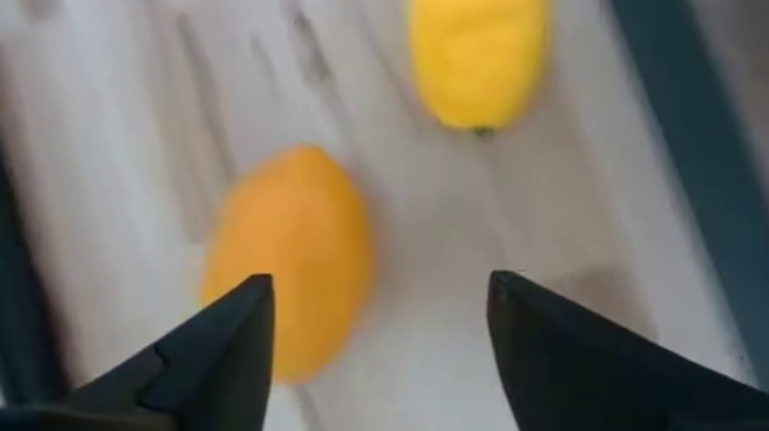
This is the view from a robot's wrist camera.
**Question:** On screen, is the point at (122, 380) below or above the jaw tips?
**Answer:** below

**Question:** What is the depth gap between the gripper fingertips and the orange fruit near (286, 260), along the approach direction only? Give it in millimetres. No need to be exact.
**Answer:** 56 millimeters

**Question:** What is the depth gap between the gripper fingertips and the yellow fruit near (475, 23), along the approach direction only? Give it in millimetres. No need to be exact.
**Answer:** 77 millimeters

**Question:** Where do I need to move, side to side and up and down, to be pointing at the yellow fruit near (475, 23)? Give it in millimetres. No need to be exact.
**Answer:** right by 33 millimeters and up by 48 millimeters

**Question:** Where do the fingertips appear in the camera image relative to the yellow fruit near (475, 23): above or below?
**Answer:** below

